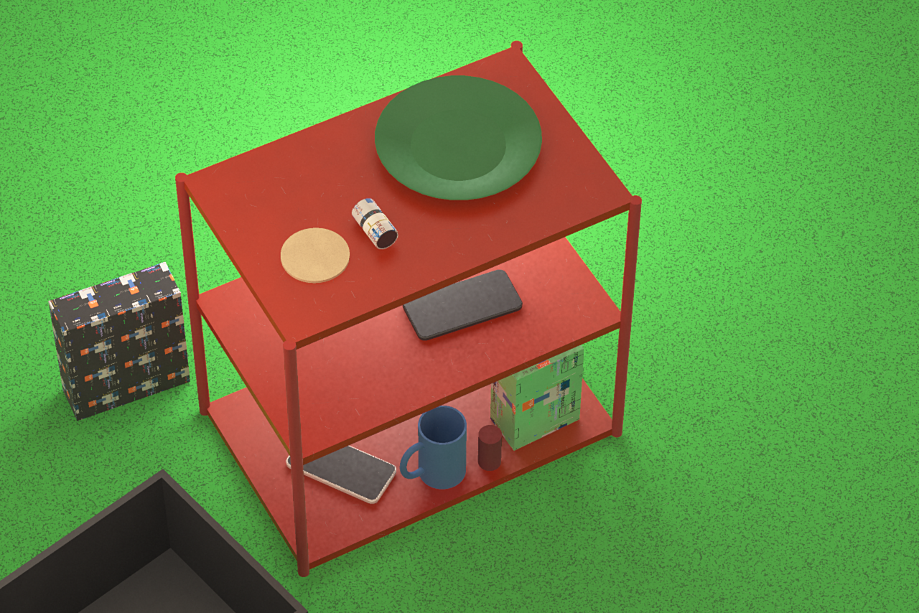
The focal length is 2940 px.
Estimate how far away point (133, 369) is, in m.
4.138
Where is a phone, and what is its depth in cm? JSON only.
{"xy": [352, 473], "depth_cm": 409.0}
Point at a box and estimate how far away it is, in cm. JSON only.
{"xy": [120, 340], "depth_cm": 407.8}
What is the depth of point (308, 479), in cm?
409.2
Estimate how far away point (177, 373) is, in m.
4.189
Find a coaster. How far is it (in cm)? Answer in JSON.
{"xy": [314, 255], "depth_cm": 370.4}
